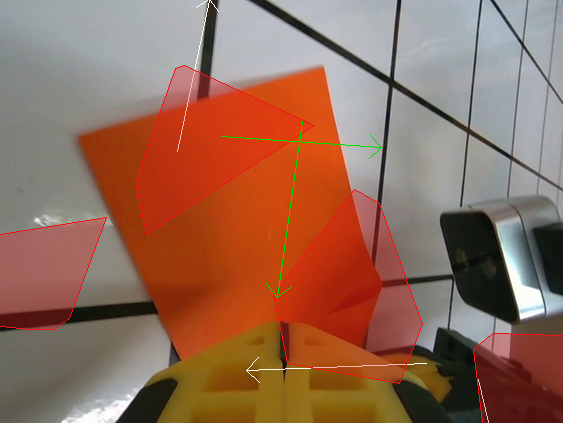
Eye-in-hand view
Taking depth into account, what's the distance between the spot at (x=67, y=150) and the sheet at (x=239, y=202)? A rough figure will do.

~51 millimetres.

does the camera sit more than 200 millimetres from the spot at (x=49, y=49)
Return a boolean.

False

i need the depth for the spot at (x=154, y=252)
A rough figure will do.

~98 millimetres.

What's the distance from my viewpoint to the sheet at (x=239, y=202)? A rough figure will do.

~115 millimetres.

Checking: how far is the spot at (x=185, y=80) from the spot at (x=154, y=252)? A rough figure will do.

~50 millimetres.

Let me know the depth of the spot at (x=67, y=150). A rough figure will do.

~82 millimetres.

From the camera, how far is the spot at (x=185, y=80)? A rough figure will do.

~100 millimetres.

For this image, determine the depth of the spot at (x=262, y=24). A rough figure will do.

~117 millimetres.

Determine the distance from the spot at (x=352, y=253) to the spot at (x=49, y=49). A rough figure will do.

~129 millimetres.

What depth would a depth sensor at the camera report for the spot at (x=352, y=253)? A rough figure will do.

~158 millimetres.

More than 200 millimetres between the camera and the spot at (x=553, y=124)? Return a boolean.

True

